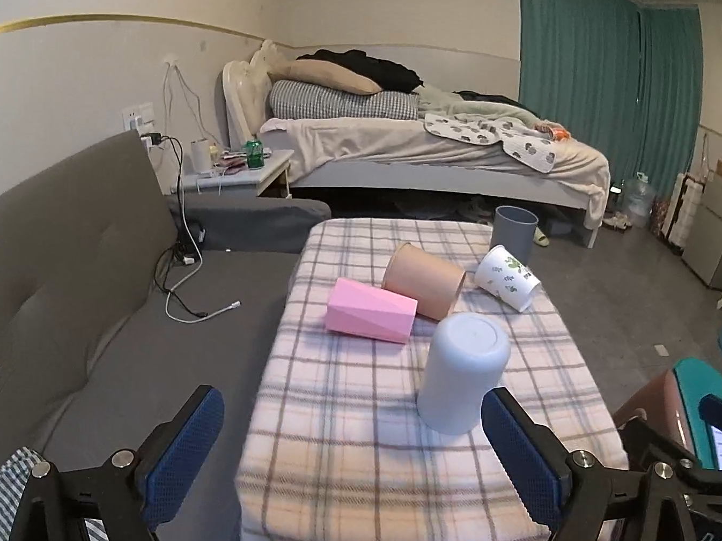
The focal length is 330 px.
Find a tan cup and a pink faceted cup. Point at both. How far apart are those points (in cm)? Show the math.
Tan cup: pixel (424, 281), depth ≈ 38.4 cm
Pink faceted cup: pixel (369, 310), depth ≈ 36.5 cm
Offset across the image ≈ 7.4 cm
Depth offset = 38.4 - 36.5 = 1.9 cm
Straight-line distance = √(offset across the image² + depth offset²) = √(7.4² + 1.9²) = 7.6 cm
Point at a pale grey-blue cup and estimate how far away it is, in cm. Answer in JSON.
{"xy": [463, 372], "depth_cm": 24.2}
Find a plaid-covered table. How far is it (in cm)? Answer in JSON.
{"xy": [363, 439], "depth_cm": 28.8}
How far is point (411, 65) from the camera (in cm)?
237.4
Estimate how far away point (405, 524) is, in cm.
21.8
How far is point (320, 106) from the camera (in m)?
1.55
